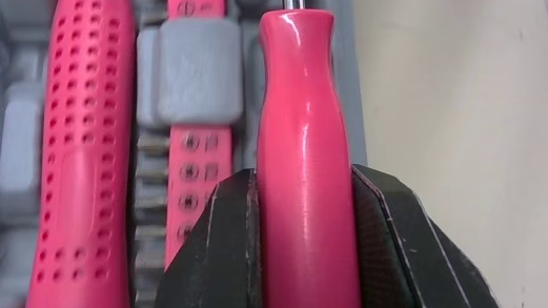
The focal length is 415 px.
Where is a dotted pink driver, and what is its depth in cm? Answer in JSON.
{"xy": [80, 140], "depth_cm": 10.0}
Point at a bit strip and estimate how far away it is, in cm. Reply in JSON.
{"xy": [196, 155], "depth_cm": 10.2}
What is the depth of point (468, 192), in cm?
12.2
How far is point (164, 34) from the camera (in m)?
0.107
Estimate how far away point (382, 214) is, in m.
0.072
